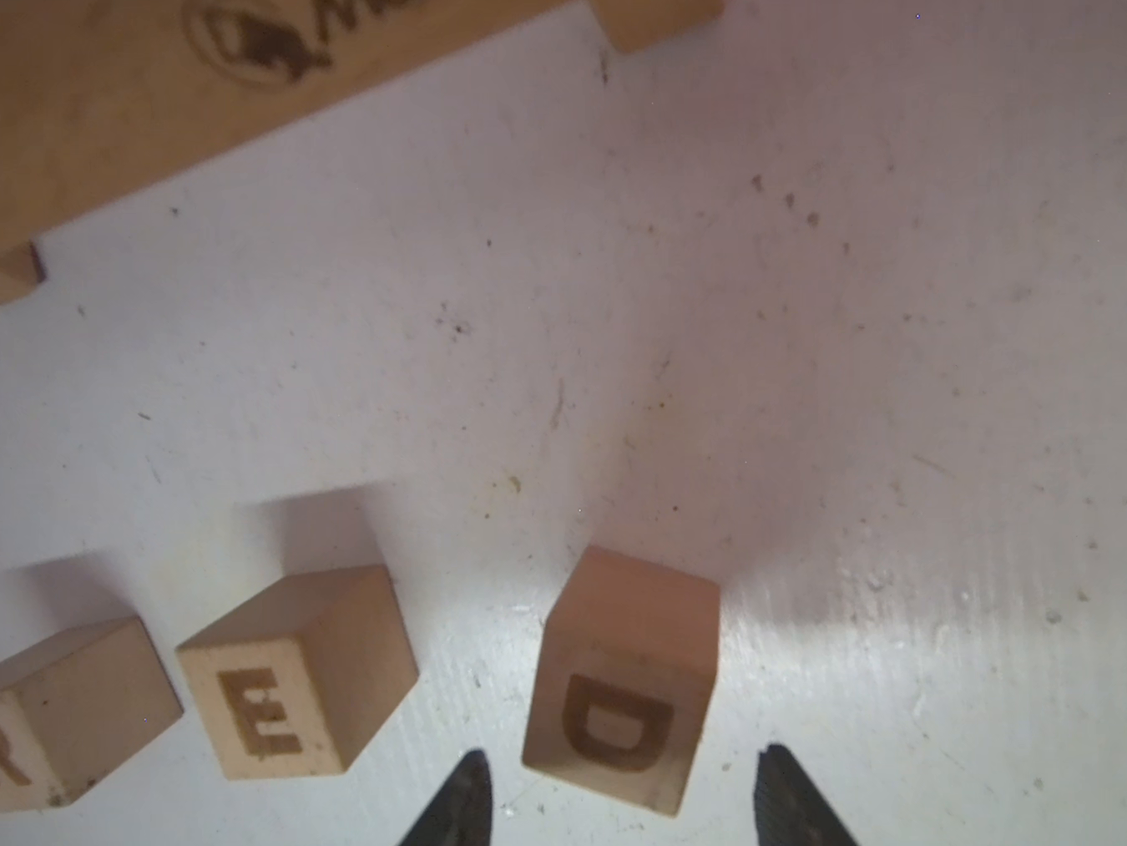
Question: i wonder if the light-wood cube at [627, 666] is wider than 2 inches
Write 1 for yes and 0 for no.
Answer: 0

